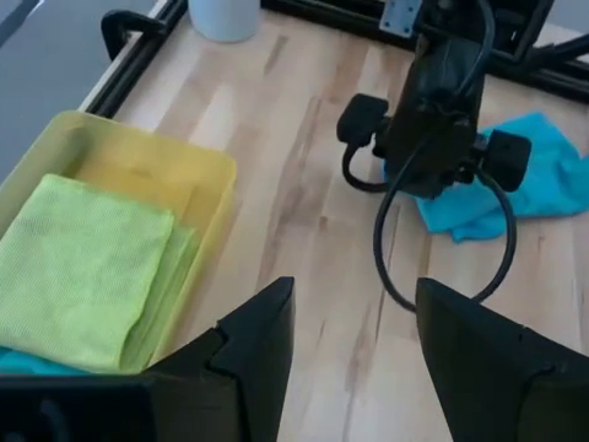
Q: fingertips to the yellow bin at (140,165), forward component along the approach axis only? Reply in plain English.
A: In the gripper's forward direction, the gap from the tips to the yellow bin at (140,165) measures 33.7 cm.
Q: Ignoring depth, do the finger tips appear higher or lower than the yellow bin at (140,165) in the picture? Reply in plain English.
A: The finger tips are lower in the picture.
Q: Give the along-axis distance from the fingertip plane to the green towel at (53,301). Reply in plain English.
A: The axial distance from the jaws to the green towel at (53,301) is 18.2 cm.
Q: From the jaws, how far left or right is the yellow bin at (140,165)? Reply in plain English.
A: Lining my fingers up with the yellow bin at (140,165) takes a sideways move of 21.0 cm left.
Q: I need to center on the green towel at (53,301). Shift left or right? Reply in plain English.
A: In the photo, the green towel at (53,301) is found to the left of the gripper.
